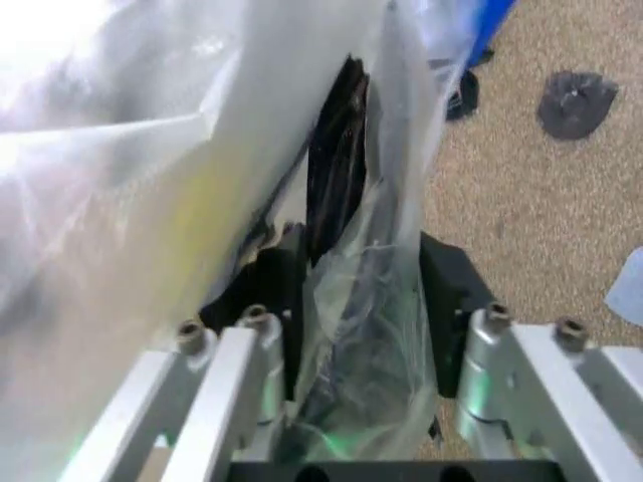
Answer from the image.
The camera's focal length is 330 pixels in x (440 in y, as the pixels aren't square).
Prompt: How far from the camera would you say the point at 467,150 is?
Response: That's 14.3in.

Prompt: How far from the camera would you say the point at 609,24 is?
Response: That's 13.1in.

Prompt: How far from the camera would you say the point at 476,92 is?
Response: That's 15.0in.

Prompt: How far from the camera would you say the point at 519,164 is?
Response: That's 13.1in.

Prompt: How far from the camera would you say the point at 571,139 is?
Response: That's 12.5in.

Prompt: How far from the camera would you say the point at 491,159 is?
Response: That's 13.7in.

